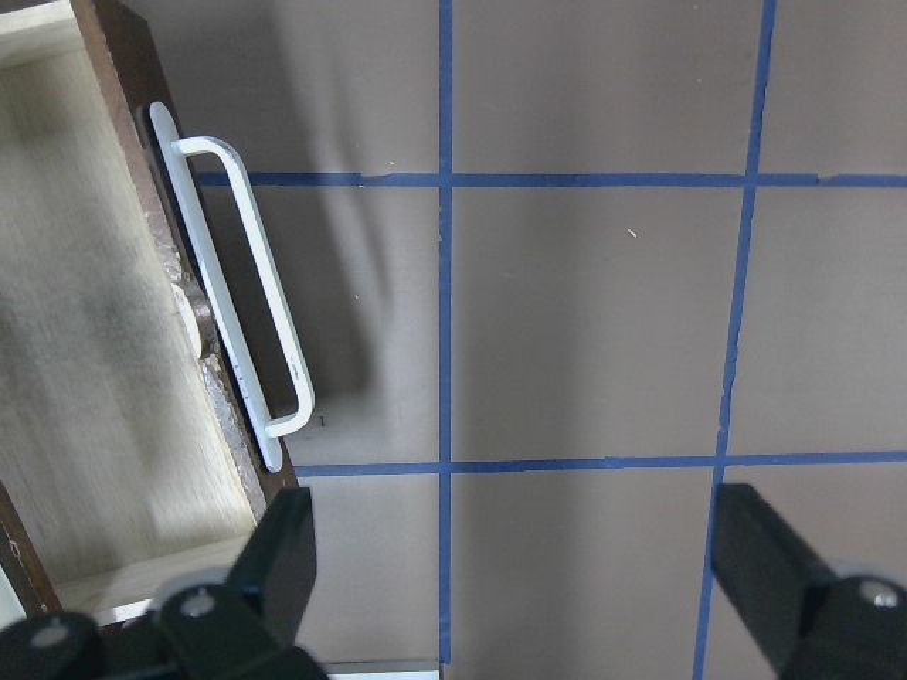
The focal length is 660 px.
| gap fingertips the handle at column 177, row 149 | 0.272 meters |
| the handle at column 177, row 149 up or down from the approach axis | up |
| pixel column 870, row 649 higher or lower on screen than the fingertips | lower |
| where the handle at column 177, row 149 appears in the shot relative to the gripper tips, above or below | above |
